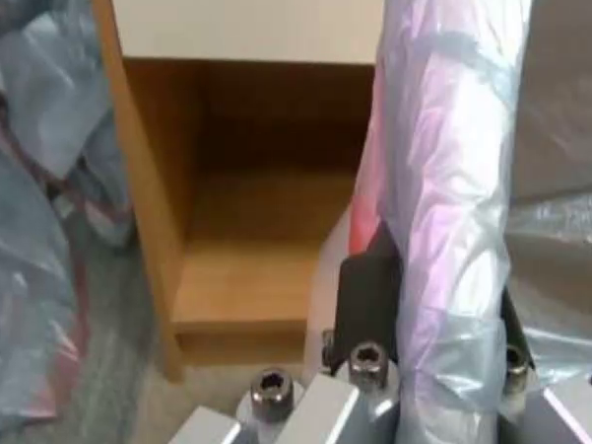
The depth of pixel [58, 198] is 64.4 cm.
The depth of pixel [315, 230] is 56.3 cm.
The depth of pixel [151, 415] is 50.5 cm.
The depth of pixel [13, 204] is 59.1 cm.
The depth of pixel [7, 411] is 49.0 cm.
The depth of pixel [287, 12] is 33.2 cm.
